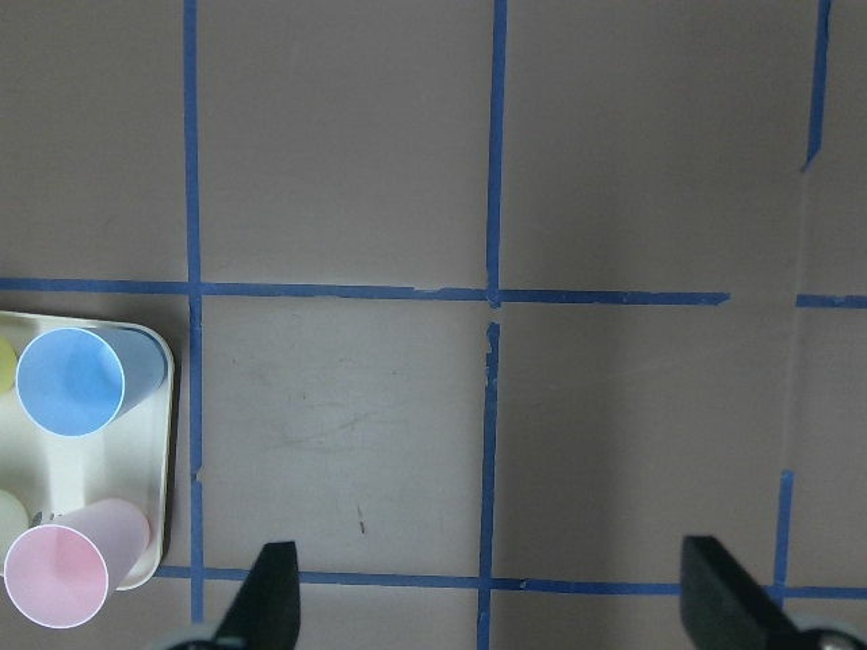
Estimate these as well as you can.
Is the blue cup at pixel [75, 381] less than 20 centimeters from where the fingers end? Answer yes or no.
No.
